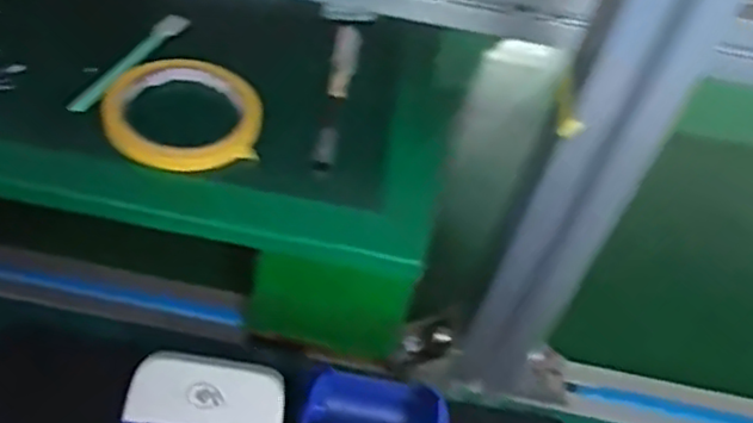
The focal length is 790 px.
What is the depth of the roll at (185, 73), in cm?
49.4
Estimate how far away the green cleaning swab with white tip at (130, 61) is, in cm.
52.3
